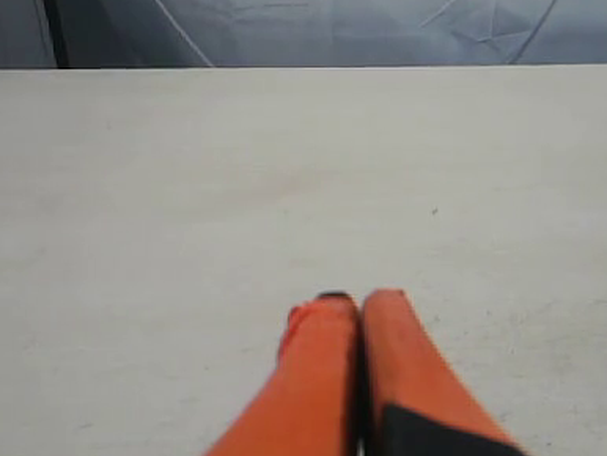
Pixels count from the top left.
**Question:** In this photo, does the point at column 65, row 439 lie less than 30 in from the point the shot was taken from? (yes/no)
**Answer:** Yes

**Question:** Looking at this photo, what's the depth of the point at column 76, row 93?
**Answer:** The point at column 76, row 93 sits about 677 mm away.

